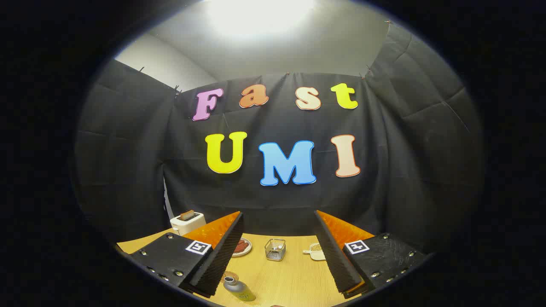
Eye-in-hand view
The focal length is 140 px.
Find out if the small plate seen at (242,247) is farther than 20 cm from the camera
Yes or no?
Yes.

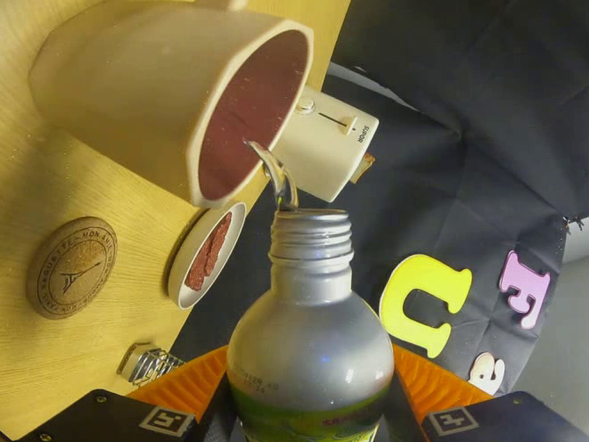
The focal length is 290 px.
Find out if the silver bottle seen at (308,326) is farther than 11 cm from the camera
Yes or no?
No.

